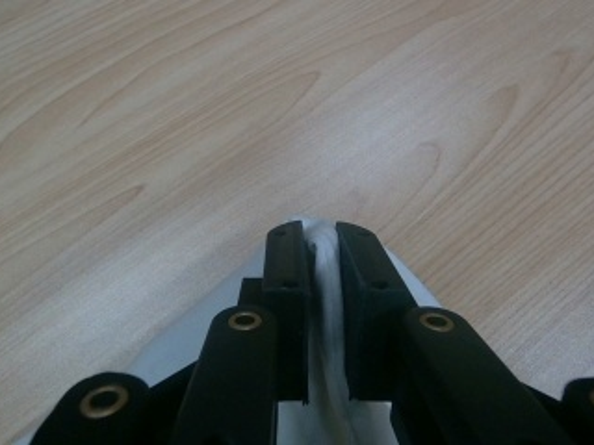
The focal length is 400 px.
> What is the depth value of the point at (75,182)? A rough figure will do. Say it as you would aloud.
seventeen centimetres
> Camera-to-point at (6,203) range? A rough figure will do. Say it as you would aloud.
seventeen centimetres
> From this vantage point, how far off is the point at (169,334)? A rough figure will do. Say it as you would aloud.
fifteen centimetres
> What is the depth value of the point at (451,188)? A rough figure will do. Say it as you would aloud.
seventeen centimetres
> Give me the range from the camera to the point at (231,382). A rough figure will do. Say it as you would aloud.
six centimetres
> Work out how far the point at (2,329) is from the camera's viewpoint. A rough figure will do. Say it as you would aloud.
fifteen centimetres
